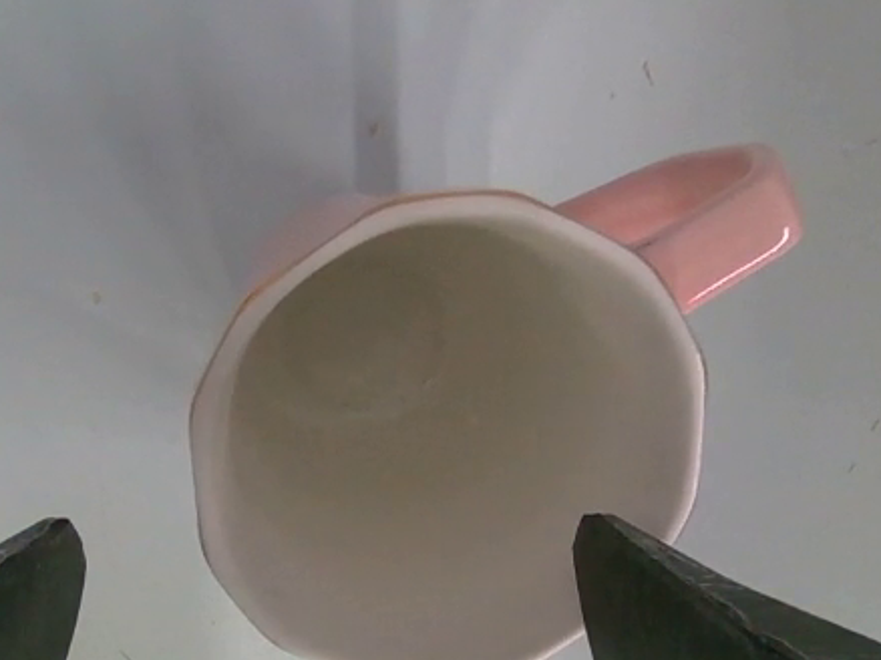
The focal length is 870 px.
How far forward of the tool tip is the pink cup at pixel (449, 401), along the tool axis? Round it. 3 inches
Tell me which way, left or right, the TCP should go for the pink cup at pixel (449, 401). right
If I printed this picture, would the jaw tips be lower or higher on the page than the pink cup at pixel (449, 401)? lower
